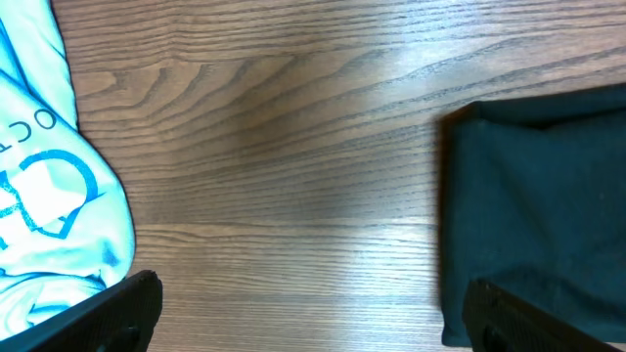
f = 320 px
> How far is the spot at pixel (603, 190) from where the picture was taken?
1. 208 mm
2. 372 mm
1
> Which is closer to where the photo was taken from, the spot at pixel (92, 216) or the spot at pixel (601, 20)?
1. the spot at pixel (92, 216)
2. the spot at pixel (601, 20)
2
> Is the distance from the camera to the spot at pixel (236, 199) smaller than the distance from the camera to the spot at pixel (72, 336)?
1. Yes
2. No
2
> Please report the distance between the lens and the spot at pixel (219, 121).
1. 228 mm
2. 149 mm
1
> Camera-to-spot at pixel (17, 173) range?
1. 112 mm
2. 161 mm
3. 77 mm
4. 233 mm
4
